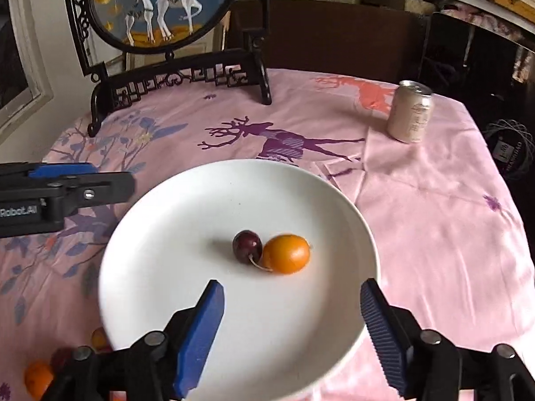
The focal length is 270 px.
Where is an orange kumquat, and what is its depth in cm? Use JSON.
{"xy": [287, 254], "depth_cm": 22.7}
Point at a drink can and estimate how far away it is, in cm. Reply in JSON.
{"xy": [411, 112], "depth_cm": 35.8}
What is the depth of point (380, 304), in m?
0.087
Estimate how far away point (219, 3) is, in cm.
37.5
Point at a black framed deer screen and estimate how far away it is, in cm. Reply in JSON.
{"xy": [165, 15], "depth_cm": 36.2}
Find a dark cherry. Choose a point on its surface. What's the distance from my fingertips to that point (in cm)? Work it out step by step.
Where the fingertips would meet: at (296, 290), depth ~ 12.9 cm
Dark cherry: at (247, 245), depth ~ 24.0 cm
Ahead = object depth - fingertip depth = 24.0 - 12.9 = 11.1 cm
Right of the fingertips ~ -4.2 cm
Down from the fingertips ~ -1.0 cm
Total distance = sqrt(ahead**2 + right**2 + down**2) = sqrt(11.1**2 + (-4.2)**2 + (-1.0)**2) = 11.9 cm
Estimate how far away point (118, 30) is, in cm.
34.9
